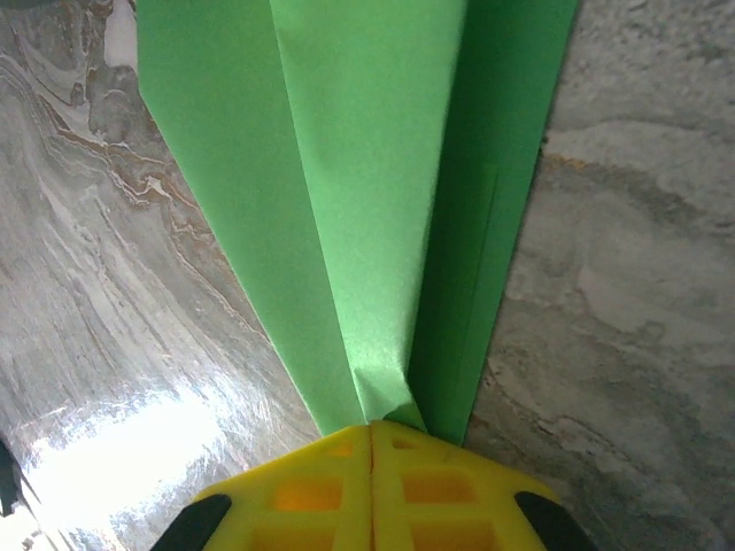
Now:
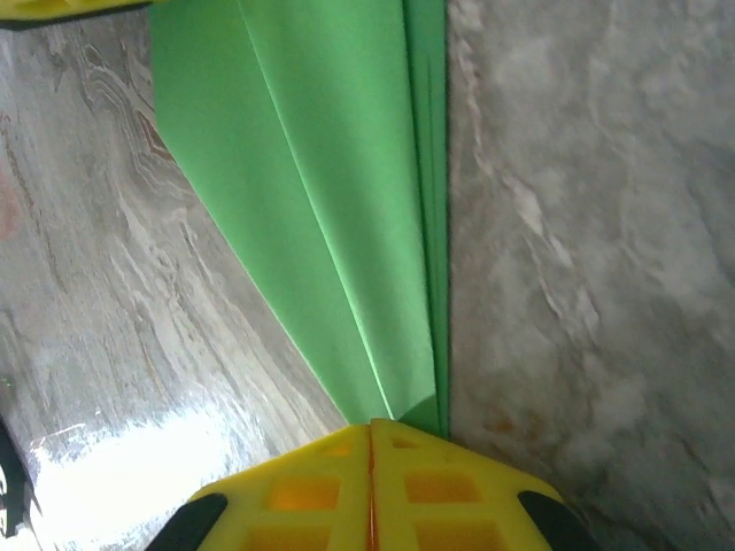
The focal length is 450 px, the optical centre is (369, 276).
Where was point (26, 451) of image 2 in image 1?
[7, 435]
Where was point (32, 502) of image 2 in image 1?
[24, 483]
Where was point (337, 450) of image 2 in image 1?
on the gripper
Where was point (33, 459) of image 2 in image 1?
[16, 442]
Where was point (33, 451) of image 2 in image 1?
[14, 434]
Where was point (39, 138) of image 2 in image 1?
out of view
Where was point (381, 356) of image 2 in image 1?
[260, 296]
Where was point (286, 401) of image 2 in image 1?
[202, 348]
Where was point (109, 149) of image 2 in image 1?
[22, 135]
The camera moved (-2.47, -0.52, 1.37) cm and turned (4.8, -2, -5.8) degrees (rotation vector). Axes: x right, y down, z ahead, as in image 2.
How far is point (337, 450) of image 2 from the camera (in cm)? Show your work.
Same point in image 1: it moves with the camera, so can't triangulate
Depth ≈ 7.9 cm
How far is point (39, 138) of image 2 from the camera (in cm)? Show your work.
Same point in image 1: out of view, so can't triangulate
Depth ≈ 20.8 cm
